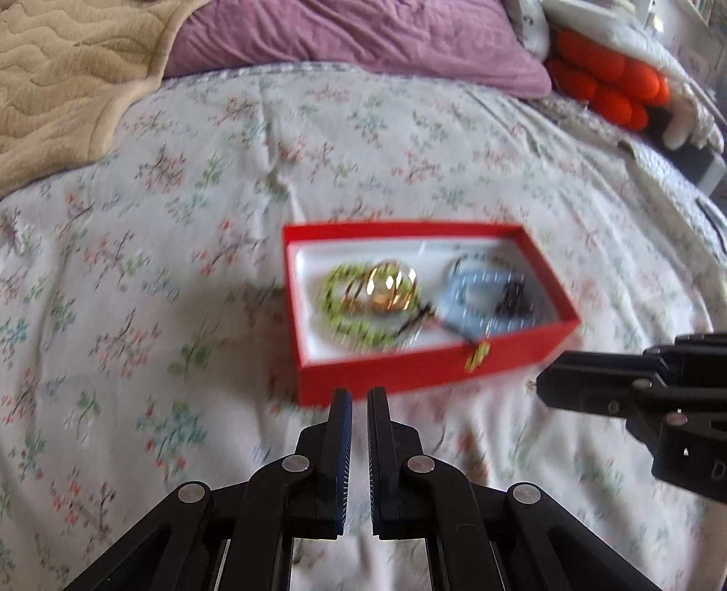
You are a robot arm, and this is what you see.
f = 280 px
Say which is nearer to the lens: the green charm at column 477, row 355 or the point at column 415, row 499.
point at column 415, row 499
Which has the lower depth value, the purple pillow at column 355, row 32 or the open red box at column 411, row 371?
open red box
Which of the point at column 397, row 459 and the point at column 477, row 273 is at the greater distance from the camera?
point at column 477, row 273
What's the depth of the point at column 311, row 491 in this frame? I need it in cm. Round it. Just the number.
7
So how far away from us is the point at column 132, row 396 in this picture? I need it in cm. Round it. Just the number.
15
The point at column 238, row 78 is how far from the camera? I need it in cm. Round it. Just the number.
33
